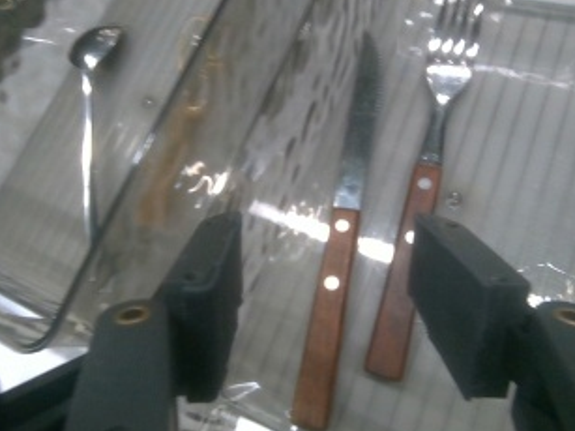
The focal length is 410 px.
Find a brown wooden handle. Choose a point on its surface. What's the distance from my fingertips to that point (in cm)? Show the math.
Where the fingertips would meet: at (322, 239), depth ~ 11.2 cm
Brown wooden handle: at (384, 360), depth ~ 17.7 cm
Forward = object depth - fingertip depth = 17.7 - 11.2 = 6.5 cm
Right of the fingertips ~ 3.3 cm
Down from the fingertips ~ 5.7 cm
Straight-line distance = sqrt(forward**2 + right**2 + down**2) = sqrt(6.5**2 + 3.3**2 + 5.7**2) = 9.3 cm
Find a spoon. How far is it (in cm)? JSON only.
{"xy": [96, 45], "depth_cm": 26.5}
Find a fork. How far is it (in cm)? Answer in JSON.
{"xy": [454, 45], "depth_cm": 22.3}
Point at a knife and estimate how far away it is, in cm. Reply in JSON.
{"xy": [313, 398], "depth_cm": 17.4}
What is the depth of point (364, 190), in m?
0.208
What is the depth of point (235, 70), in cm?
18.8
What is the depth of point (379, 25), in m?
0.236
